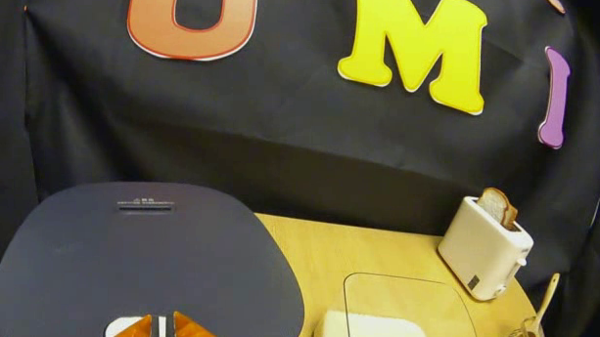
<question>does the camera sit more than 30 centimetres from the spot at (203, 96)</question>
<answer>Yes</answer>
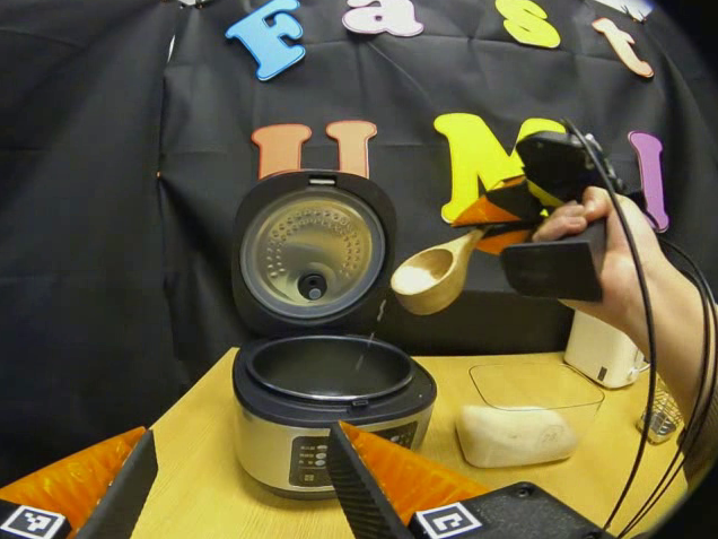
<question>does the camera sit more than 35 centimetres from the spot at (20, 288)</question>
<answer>Yes</answer>
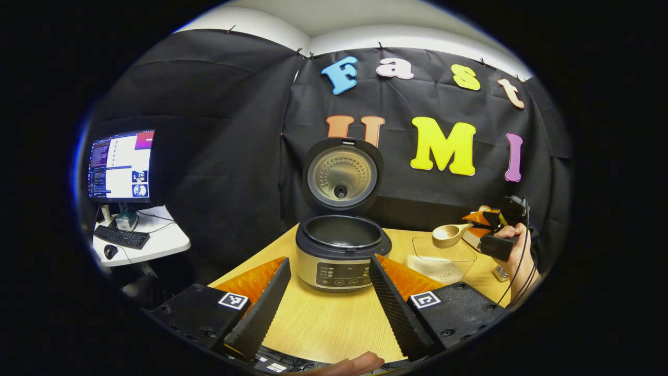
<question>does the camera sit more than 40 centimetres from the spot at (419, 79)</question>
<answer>Yes</answer>
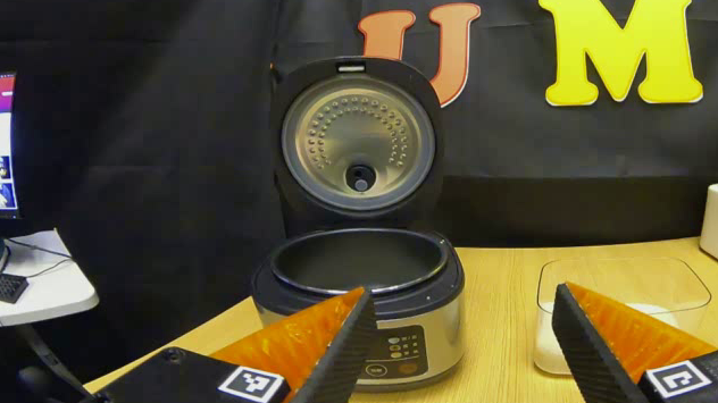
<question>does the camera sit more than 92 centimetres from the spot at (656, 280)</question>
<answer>No</answer>
